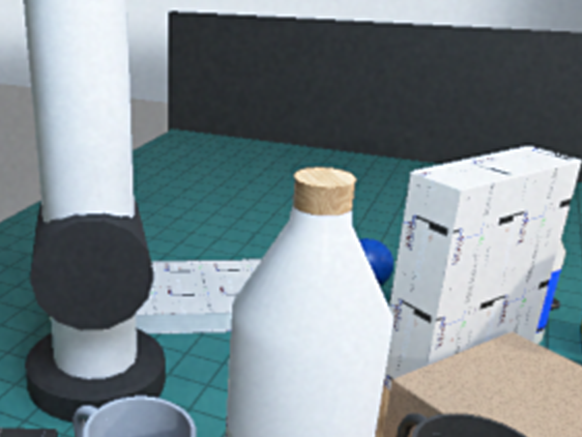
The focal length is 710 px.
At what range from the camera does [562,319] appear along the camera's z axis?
0.92 meters

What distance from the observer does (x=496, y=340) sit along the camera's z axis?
2.369 feet

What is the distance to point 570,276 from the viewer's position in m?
1.04

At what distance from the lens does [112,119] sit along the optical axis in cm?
57.1

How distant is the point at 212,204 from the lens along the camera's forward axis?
120.0 centimetres

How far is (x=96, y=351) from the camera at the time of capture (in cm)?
63.8

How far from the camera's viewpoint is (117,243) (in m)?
0.58

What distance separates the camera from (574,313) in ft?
3.08
